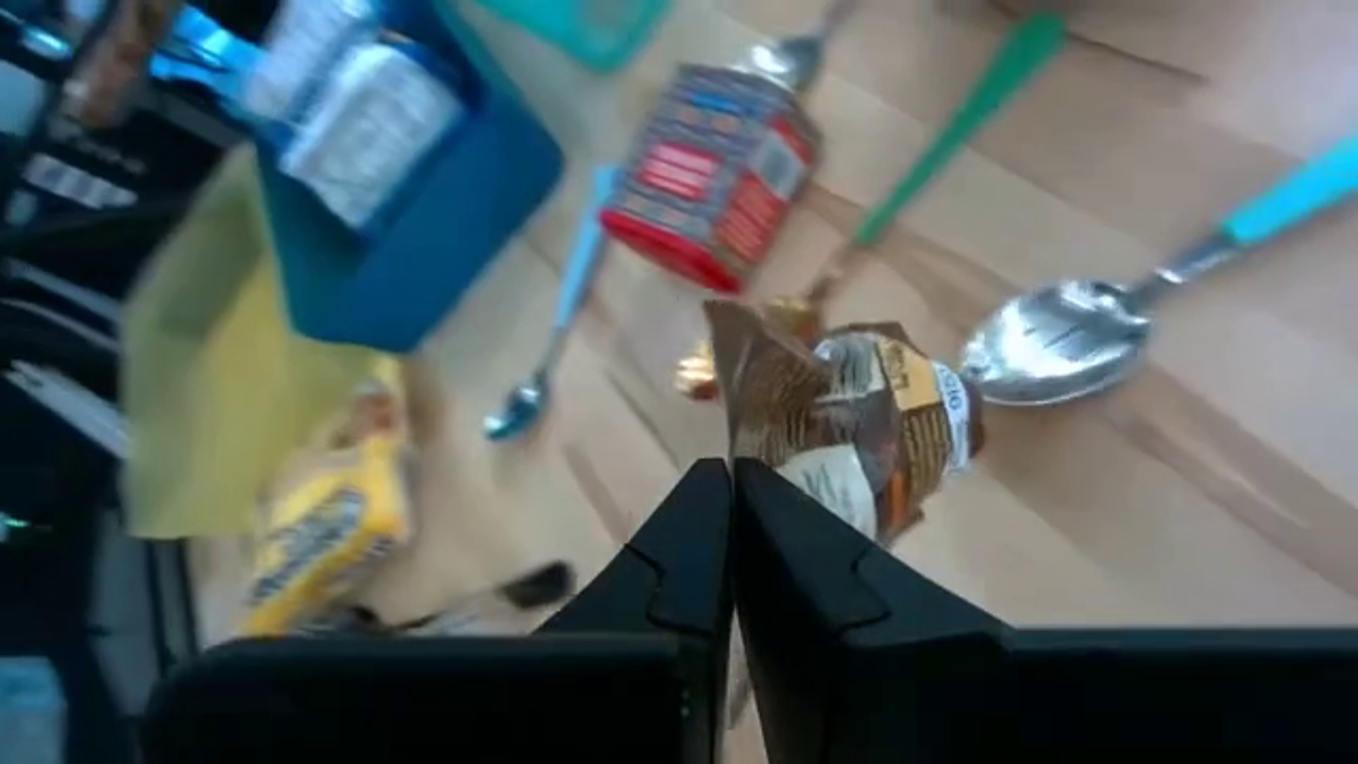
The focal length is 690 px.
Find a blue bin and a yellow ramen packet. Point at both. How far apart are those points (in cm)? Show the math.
Blue bin: pixel (370, 293), depth: about 38.8 cm
Yellow ramen packet: pixel (336, 506), depth: about 36.0 cm
Offset across the image: about 11.5 cm
Depth offset = 38.8 - 36.0 = 2.8 cm
Straight-line distance = sqrt(offset across the image^2 + depth offset^2) = sqrt(11.5^2 + 2.8^2) = 11.8 cm
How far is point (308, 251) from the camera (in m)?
0.461
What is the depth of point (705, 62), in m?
0.365
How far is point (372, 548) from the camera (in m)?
0.353
